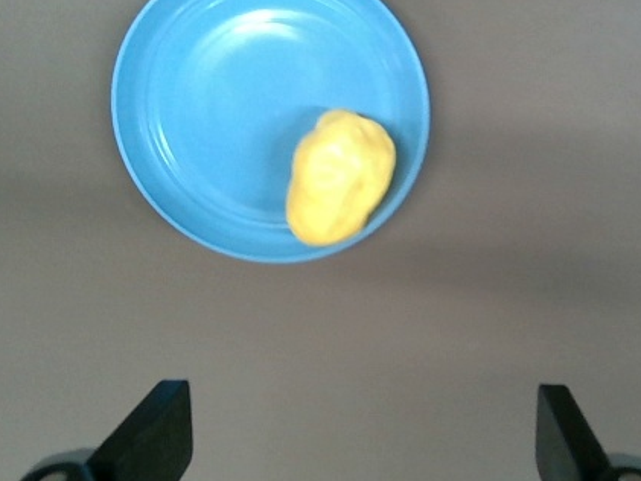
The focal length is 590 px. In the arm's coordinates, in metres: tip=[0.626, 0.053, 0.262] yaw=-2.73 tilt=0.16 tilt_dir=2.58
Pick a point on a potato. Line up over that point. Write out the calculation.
Potato: at (341, 174)
Spot straight below the gripper: (357, 197)
Error right in the picture ≈ -0.009 m
Error up in the picture ≈ 0.016 m
Picture right, in the arm's axes = (cos(yaw), sin(yaw)) = (cos(-2.73), sin(-2.73)) = (-0.916, -0.400)
Picture up, in the arm's axes = (-sin(yaw), cos(yaw)) = (0.400, -0.916)
Move = error right · picture right + error up · picture up = -0.009 · (-0.916, -0.400) + 0.016 · (0.400, -0.916) = (0.015, -0.011) m
Target = tip + move = (0.626, 0.053) + (0.015, -0.011) = (0.641, 0.042) m
Distance to move = √(0.015² + (-0.011)²) = 0.019 m
Lined up to begin with (within 0.02 m)? 0.019 < 0.02, so yes
